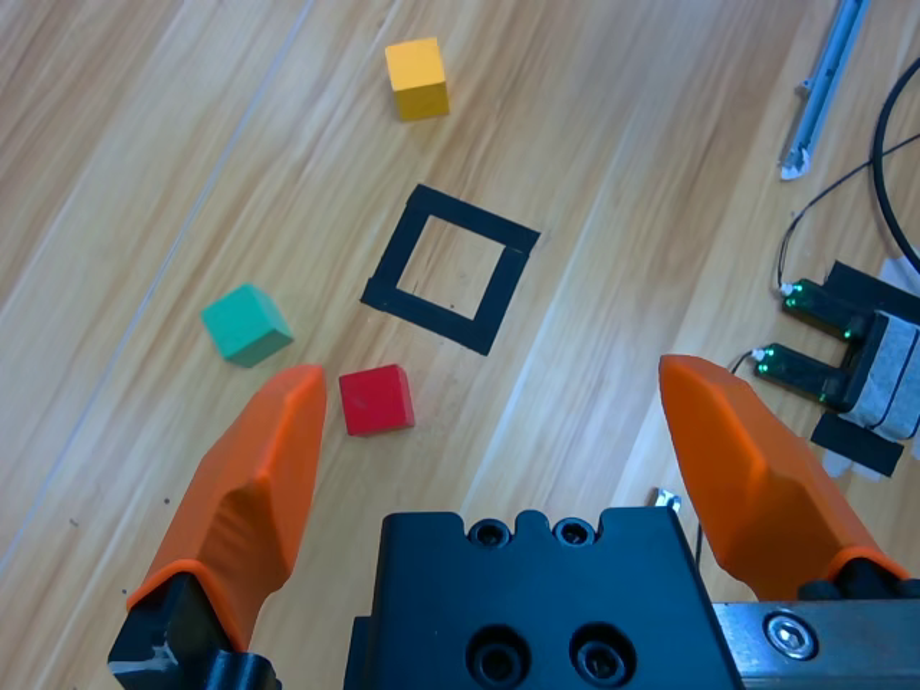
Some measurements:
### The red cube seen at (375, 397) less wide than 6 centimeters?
yep

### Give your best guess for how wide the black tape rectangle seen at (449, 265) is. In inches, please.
approx. 4 inches

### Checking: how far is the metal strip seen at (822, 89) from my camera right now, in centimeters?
approx. 42 centimeters

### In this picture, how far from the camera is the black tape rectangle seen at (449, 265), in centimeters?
approx. 42 centimeters

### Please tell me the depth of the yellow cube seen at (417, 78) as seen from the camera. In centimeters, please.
approx. 41 centimeters

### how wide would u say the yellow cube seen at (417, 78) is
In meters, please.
approx. 0.04 meters

